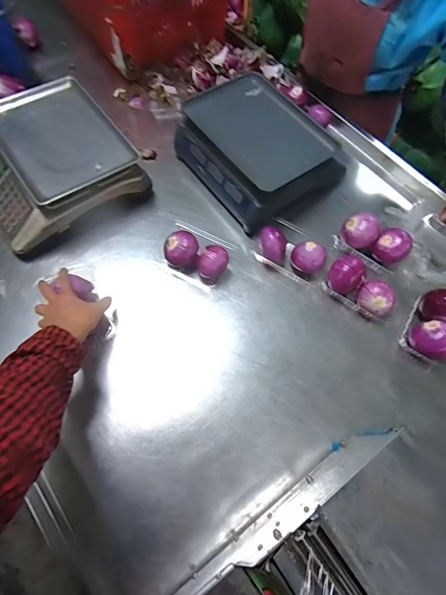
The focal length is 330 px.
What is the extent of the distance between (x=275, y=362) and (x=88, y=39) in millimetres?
1170

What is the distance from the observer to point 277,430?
62.0 cm

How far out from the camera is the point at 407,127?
4.809 feet

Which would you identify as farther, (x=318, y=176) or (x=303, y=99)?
(x=303, y=99)

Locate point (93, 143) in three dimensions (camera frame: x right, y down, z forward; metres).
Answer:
(-0.294, -0.348, 0.744)

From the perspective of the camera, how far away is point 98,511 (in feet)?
1.804

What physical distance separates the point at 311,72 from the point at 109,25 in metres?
0.553

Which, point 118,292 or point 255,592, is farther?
point 118,292

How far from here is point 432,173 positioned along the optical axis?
1.482m

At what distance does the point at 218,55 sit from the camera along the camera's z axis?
973 mm

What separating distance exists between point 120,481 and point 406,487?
0.449m

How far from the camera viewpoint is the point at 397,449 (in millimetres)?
460

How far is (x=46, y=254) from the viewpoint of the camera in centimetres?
73.0

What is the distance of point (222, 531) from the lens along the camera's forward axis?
550mm

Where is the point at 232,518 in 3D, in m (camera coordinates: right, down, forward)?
(0.017, 0.376, 0.559)

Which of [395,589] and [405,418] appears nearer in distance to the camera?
[395,589]

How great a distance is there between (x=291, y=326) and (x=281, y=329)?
2.3 cm

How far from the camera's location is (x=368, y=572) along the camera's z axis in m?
0.406

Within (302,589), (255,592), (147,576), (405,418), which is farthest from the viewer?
(405,418)

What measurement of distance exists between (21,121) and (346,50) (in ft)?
2.660

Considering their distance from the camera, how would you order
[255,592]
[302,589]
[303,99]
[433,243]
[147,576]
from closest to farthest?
[302,589]
[255,592]
[147,576]
[433,243]
[303,99]

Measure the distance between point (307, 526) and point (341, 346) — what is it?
0.361 meters

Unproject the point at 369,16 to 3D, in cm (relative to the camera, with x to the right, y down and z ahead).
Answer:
(34.0, -65.1, 76.2)
